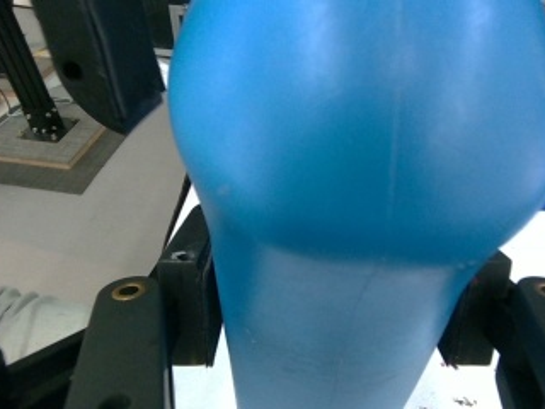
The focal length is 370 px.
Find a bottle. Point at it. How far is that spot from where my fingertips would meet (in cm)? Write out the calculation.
Where the fingertips would meet: pixel (311, 225), depth ≈ 11.2 cm
Bottle: pixel (367, 113), depth ≈ 4.1 cm
Forward = object depth - fingertip depth = 4.1 - 11.2 = -7.1 cm
Right of the fingertips ≈ 0.1 cm
Down from the fingertips ≈ -1.7 cm
Distance = √(forward² + right² + down²) = √((-7.1)² + 0.1² + (-1.7)²) = 7.3 cm
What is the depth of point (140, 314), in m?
0.063
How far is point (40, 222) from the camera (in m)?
1.202
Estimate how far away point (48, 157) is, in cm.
139.0
